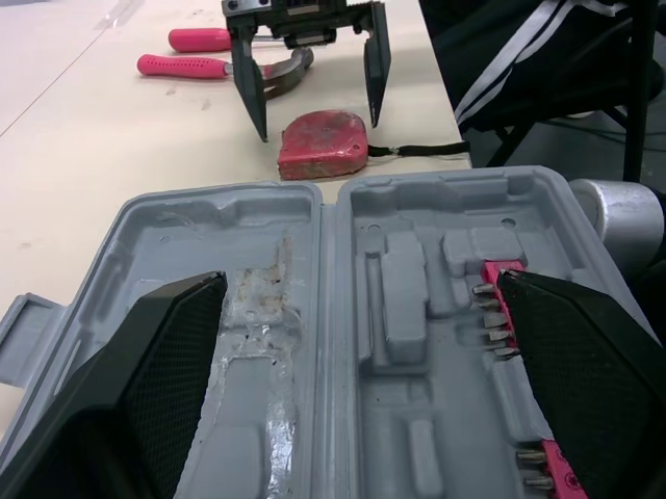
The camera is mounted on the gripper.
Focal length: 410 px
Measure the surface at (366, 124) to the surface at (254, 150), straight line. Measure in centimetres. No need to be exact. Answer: 8 cm
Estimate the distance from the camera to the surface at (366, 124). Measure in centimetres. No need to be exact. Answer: 30 cm
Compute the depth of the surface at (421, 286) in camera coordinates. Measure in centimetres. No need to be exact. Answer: 18 cm
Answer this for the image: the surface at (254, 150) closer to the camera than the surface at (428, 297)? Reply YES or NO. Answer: NO
